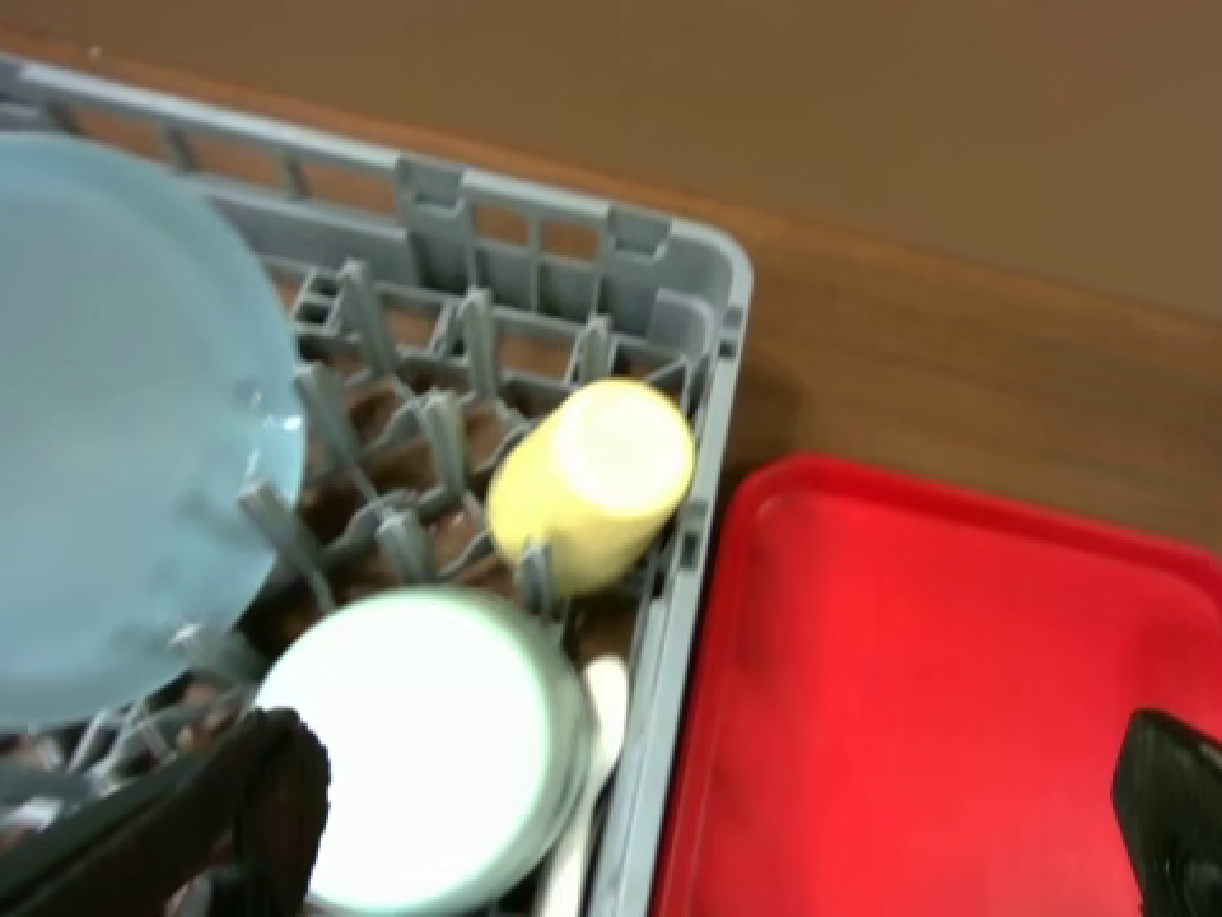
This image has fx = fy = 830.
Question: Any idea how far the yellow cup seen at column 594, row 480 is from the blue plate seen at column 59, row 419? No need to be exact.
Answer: 179 mm

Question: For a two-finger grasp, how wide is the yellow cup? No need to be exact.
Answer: 87 mm

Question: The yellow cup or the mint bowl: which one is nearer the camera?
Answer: the mint bowl

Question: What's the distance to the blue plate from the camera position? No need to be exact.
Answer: 274 mm

